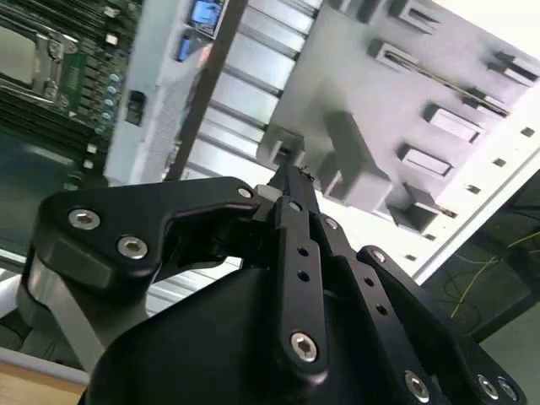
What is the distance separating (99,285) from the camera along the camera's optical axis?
0.067 m

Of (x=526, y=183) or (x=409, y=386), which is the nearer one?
(x=409, y=386)

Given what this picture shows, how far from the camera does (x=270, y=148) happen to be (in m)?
0.338

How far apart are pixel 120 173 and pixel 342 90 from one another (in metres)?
0.225

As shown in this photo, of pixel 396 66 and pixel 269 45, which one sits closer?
pixel 396 66

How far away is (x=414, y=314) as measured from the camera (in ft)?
0.330

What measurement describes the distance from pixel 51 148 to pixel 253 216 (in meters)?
0.346

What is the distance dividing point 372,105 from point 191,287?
337 millimetres

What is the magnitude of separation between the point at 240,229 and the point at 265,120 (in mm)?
262

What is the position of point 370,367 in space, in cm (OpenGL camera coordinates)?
(2.2, -3.5, -7.0)

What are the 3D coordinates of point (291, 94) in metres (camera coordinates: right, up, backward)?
(0.023, 0.106, -0.333)

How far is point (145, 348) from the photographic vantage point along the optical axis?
0.057 m

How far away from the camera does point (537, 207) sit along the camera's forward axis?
1262 millimetres

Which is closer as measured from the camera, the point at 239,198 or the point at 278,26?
the point at 239,198

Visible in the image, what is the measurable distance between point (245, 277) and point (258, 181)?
311 mm

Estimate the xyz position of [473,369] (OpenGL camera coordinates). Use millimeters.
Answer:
(51, -42, -83)

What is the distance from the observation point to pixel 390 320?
0.266 ft

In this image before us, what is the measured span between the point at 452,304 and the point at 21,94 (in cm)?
179.3

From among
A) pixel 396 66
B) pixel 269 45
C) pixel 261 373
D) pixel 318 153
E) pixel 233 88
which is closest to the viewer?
pixel 261 373

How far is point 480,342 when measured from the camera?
168.9 cm

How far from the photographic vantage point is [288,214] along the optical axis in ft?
0.361

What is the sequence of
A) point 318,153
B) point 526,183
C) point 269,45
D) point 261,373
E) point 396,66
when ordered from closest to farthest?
1. point 261,373
2. point 396,66
3. point 269,45
4. point 318,153
5. point 526,183

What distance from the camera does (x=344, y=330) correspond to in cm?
8.2
